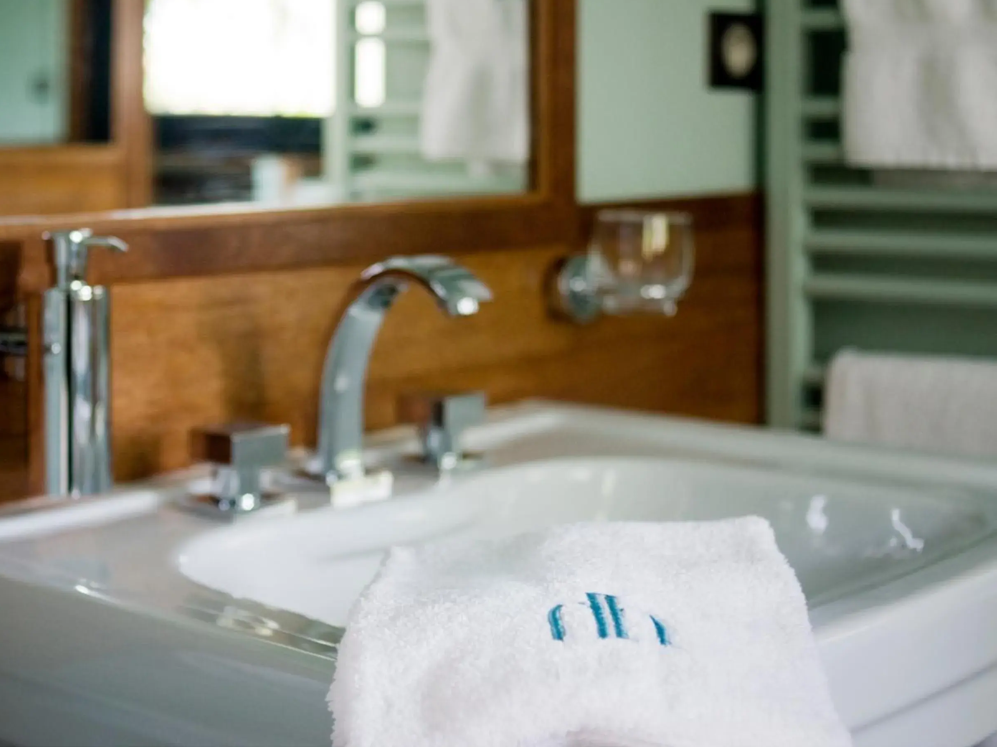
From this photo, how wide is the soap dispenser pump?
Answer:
Roughly 0.04 m
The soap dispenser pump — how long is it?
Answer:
Roughly 0.17 m
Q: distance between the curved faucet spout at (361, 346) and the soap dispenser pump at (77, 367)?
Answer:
Roughly 0.23 m
